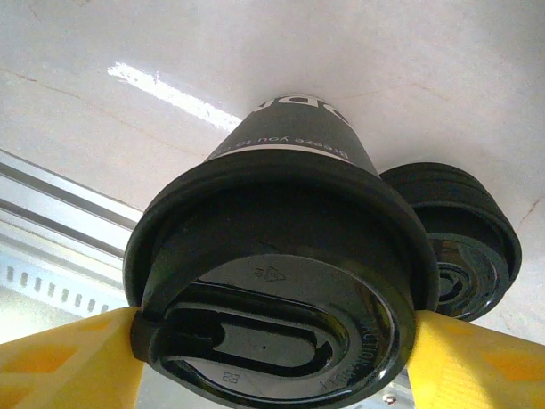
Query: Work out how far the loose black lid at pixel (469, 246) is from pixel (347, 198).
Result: Around 10.7 centimeters.
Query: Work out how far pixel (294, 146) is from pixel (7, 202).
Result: Around 23.6 centimeters.
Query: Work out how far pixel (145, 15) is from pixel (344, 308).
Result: Around 16.2 centimeters.
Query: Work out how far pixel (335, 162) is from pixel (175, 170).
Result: Around 14.5 centimeters.
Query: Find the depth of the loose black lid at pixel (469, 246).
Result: Around 16.0 centimeters.
